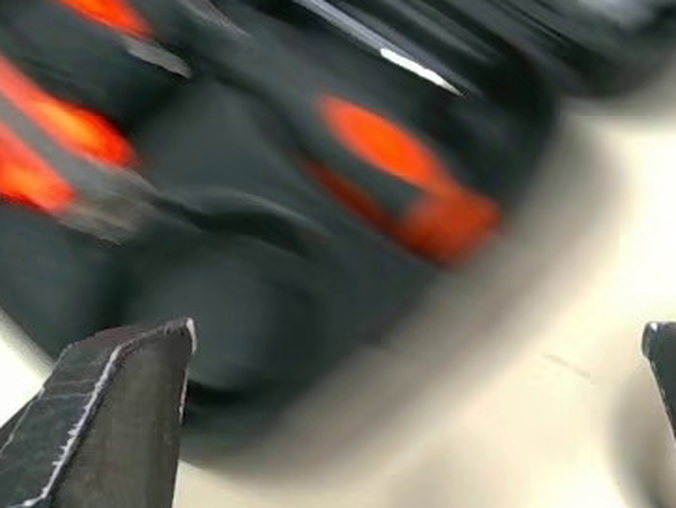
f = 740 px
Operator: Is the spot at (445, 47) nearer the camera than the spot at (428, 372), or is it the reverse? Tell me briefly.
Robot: The spot at (428, 372), it seems.
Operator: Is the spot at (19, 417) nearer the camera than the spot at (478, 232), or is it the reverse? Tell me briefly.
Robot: The spot at (19, 417), it seems.
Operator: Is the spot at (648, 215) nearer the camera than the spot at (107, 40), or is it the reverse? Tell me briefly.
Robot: The spot at (648, 215), it seems.
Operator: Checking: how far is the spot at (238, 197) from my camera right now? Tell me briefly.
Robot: Around 0.187 meters.
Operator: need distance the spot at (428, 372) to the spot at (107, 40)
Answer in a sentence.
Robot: The distance is about 0.133 meters.
